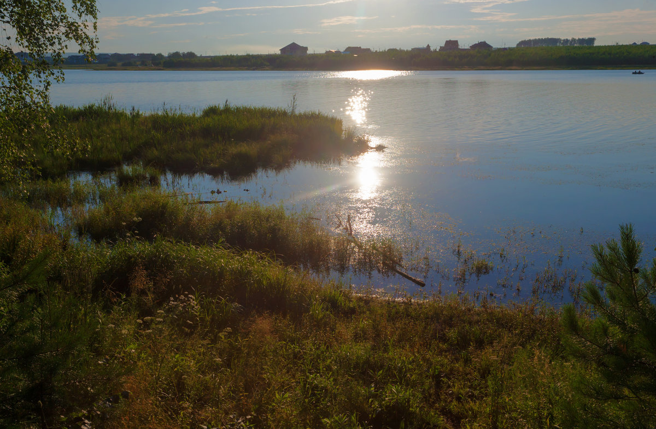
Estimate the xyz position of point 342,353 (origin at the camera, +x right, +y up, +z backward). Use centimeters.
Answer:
(16, -156, -481)

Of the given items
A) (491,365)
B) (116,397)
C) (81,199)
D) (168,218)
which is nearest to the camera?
(116,397)

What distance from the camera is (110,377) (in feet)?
9.39

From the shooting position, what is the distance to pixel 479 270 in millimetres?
7840

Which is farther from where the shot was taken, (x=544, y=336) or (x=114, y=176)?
(x=114, y=176)

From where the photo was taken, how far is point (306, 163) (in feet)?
56.0

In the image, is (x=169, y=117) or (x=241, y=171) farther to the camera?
(x=169, y=117)

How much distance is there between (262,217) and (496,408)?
6.33m

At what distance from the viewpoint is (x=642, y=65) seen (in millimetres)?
69312

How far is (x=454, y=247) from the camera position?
880 centimetres

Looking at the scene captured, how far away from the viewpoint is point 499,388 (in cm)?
438

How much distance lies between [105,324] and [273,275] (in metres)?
2.70

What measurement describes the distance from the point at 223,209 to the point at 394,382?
6.54m

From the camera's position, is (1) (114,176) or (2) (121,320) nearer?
(2) (121,320)

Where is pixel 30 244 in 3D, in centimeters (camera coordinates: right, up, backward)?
(-447, -45, -646)

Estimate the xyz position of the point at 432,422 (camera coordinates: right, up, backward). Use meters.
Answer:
(0.97, -1.92, -3.97)

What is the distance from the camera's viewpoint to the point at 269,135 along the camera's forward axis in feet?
61.7

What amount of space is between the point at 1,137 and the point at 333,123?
49.9 ft

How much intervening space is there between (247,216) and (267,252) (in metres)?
1.20

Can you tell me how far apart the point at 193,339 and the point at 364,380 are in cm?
203

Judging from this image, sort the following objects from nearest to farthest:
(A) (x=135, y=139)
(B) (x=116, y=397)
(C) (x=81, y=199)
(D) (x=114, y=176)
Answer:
(B) (x=116, y=397) < (C) (x=81, y=199) < (D) (x=114, y=176) < (A) (x=135, y=139)

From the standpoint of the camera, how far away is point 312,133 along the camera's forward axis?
770 inches

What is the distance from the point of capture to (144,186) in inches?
506
